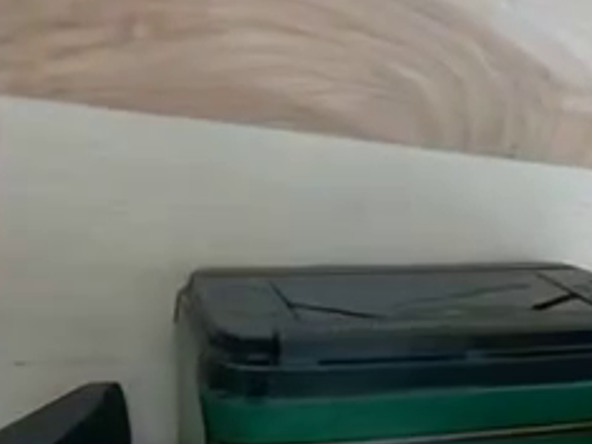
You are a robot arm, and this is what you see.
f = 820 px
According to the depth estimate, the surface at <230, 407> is 8.2cm from the camera.
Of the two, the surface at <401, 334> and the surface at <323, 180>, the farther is the surface at <323, 180>.
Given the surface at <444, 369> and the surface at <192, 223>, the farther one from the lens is the surface at <192, 223>.
